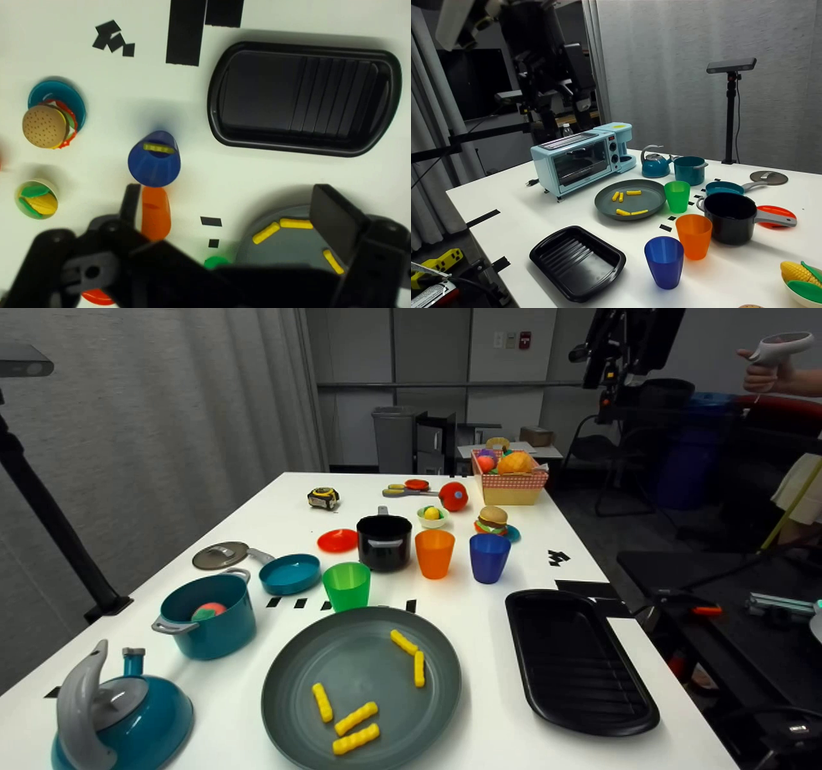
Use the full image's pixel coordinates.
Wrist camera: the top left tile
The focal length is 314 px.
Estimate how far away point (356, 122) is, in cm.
47.3
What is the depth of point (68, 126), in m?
0.50
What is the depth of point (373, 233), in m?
0.11
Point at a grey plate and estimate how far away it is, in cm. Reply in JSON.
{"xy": [280, 251], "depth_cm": 57.3}
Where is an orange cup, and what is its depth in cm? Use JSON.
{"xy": [157, 215], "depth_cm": 52.3}
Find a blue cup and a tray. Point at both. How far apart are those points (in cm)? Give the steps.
Blue cup: pixel (154, 168), depth ~ 50.9 cm
Tray: pixel (261, 94), depth ~ 47.5 cm
Gap across the image ~ 20.0 cm
Depth gap = 50.9 - 47.5 = 3.4 cm
Distance = sqrt(gap across the image**2 + depth gap**2) = sqrt(20.0**2 + 3.4**2) = 20.3 cm
